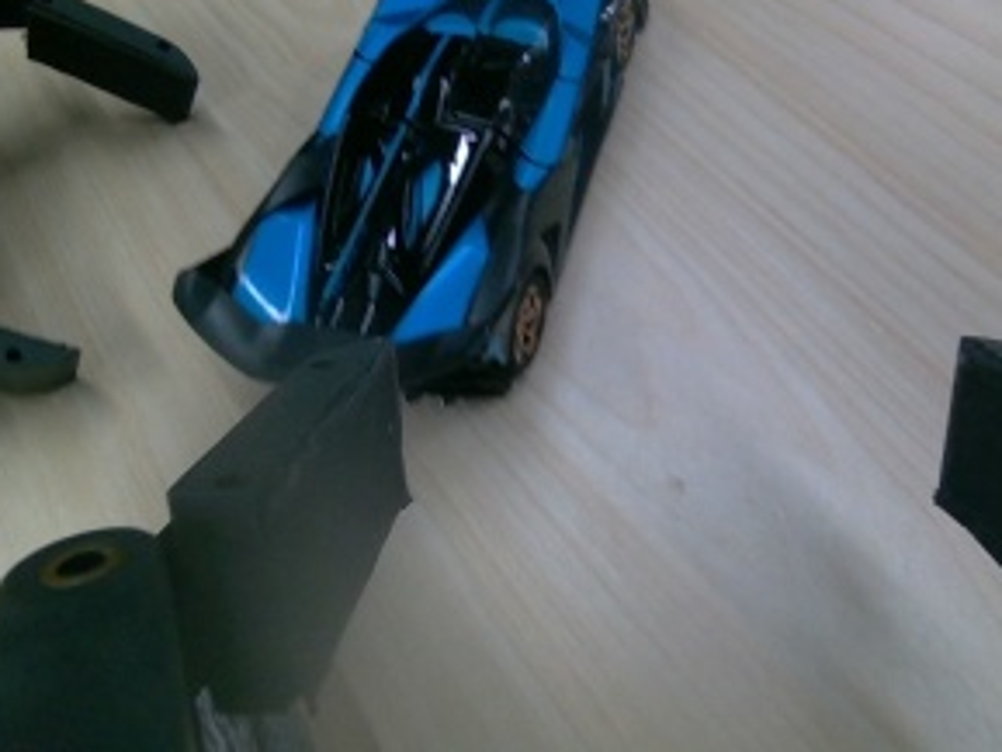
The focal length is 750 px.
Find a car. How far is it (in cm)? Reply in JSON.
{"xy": [435, 164], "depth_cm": 16.2}
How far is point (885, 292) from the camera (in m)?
0.167
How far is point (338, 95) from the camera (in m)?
0.182
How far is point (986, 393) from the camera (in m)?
0.089
